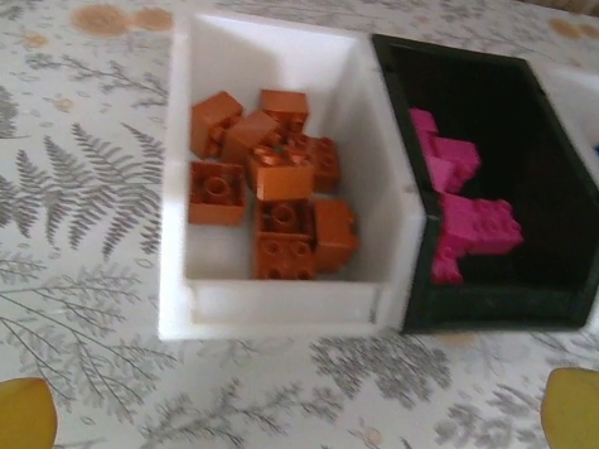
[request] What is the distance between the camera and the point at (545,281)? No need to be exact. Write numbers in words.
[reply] thirty-one centimetres
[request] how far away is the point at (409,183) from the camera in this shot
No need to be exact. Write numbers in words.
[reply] twenty-five centimetres
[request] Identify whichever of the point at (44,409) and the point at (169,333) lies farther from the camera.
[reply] the point at (169,333)
